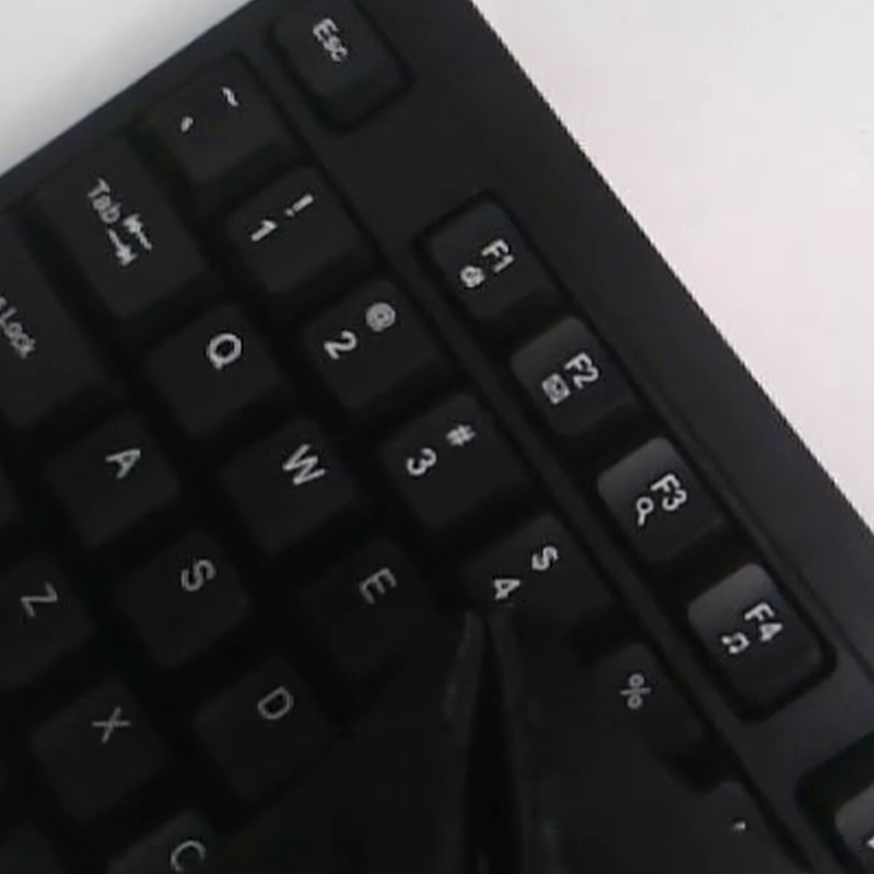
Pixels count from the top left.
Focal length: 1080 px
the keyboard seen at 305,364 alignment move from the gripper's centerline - Left by 0.023 m; up by 0.033 m.
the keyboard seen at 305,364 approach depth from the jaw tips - 0.038 m.
